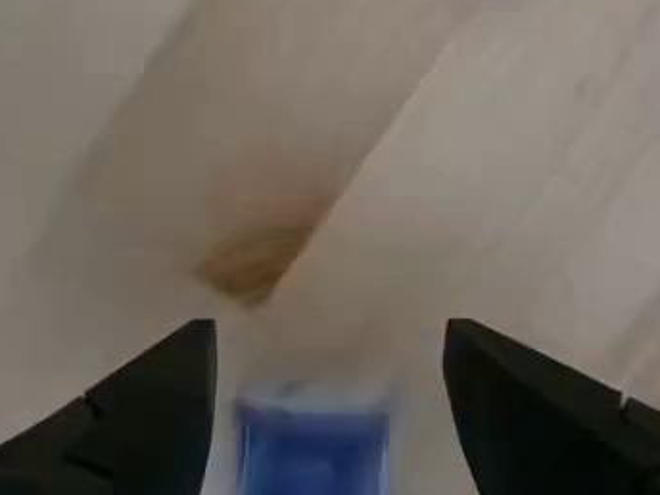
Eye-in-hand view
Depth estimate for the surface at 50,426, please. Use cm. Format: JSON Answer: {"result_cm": 6.5}
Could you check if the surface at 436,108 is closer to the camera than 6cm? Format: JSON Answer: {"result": false}
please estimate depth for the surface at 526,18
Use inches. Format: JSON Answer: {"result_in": 4.9}
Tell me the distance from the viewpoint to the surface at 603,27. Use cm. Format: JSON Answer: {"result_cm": 12.6}
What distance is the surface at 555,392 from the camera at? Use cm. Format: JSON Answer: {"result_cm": 8.0}
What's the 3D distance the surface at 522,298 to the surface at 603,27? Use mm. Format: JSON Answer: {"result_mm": 55}
